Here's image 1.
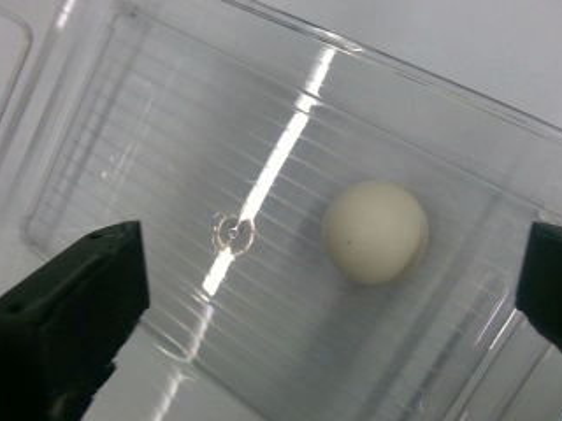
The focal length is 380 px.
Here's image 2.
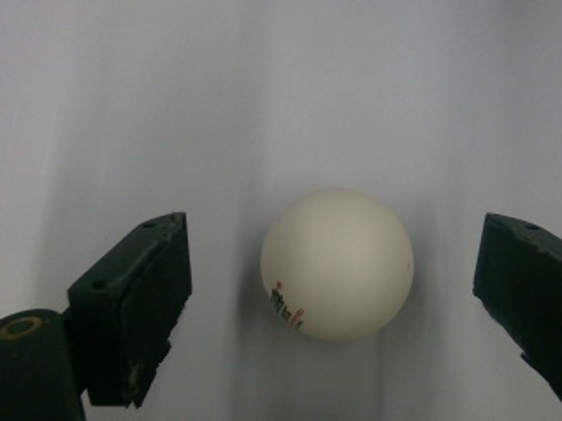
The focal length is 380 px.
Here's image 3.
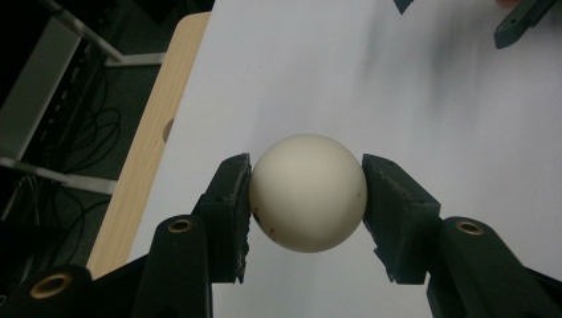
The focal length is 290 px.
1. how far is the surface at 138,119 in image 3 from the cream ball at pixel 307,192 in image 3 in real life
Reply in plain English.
Looks like 168 centimeters.
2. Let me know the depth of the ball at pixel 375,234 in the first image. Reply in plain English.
Depth: 15 centimeters.
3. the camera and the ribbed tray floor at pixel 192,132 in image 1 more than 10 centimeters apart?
yes
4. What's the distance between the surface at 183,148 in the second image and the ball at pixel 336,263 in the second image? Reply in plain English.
8 centimeters or so.
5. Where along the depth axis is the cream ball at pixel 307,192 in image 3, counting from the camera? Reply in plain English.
About 8 centimeters.
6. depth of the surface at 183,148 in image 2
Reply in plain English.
Looks like 14 centimeters.
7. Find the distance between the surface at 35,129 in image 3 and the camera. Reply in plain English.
Looks like 143 centimeters.
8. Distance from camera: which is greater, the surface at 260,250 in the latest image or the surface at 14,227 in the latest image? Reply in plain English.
It would be the surface at 14,227 in the latest image.
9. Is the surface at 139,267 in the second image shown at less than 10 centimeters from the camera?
yes
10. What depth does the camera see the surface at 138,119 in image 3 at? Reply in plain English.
Looks like 155 centimeters.
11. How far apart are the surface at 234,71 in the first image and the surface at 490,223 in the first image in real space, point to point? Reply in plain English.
They're about 14 centimeters apart.
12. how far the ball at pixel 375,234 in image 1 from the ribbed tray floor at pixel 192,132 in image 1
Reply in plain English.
Somewhere around 12 centimeters.
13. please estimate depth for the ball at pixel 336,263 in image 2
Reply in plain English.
The ball at pixel 336,263 in image 2 sits about 9 centimeters away.
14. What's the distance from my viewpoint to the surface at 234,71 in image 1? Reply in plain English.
Close to 20 centimeters.
